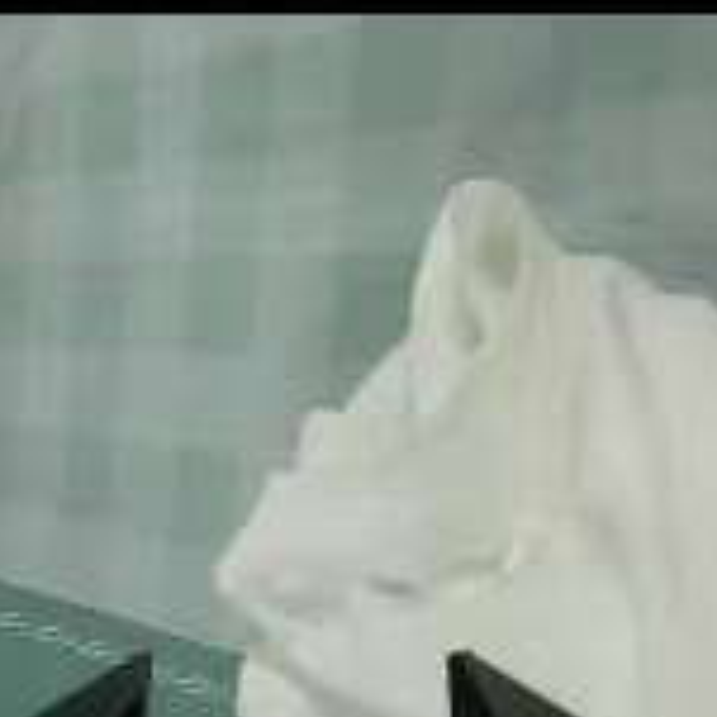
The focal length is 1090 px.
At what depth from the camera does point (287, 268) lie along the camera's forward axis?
16.50 inches

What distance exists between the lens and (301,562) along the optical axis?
1.229 ft

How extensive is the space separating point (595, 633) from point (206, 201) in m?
0.236

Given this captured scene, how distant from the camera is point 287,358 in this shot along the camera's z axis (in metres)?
0.416

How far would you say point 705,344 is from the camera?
314mm

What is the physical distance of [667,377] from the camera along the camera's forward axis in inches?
12.53

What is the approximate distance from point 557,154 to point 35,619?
0.334 meters

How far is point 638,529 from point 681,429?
31mm

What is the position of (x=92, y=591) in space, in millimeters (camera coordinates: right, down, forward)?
(-122, 106, 486)

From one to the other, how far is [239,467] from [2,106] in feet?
0.810

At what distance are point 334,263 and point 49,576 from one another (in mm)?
222

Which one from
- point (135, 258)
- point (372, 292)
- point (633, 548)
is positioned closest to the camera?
point (633, 548)

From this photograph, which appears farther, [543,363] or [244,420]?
[244,420]

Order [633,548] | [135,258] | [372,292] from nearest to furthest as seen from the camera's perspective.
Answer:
[633,548] < [372,292] < [135,258]

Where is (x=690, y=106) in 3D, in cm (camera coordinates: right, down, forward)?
(9.2, -6.9, 31.9)

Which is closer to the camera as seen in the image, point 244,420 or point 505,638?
point 505,638

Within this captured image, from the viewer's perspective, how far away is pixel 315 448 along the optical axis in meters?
0.390

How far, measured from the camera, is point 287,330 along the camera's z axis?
0.417 metres

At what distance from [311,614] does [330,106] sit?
0.184m

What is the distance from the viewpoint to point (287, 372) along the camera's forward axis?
1.365ft

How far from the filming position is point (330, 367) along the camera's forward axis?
1.319 ft

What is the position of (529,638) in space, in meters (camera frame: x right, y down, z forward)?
(0.052, 0.085, 0.329)

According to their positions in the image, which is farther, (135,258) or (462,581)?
(135,258)
